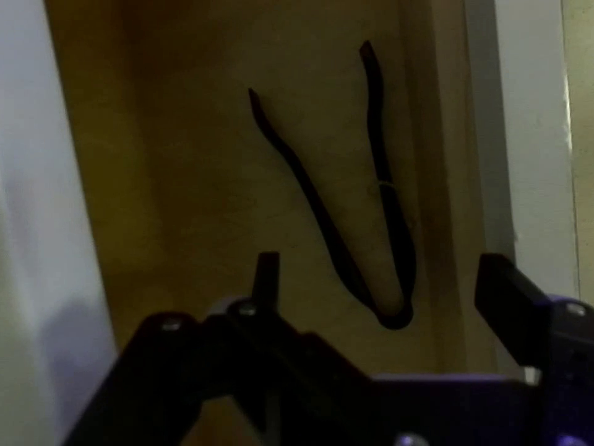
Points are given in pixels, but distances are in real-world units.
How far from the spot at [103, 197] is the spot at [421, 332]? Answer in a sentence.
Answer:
I'd say 0.228 m.
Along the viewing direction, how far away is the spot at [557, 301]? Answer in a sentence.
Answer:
Its depth is about 0.125 m.
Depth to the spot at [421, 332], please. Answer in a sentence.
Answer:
That's 0.291 m.
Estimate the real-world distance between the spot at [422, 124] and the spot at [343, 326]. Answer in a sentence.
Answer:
The distance is about 0.137 m.
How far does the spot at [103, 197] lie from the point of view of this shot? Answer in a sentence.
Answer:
That's 0.305 m.
